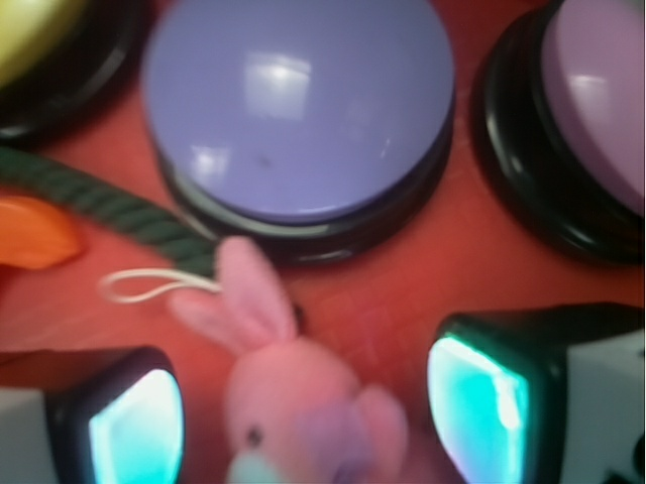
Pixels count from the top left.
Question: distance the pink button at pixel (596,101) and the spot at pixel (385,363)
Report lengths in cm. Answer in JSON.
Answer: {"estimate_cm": 8.5}

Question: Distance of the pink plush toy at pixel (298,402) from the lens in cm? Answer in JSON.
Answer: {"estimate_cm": 6.5}

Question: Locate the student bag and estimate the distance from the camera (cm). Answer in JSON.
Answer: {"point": null, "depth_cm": null}

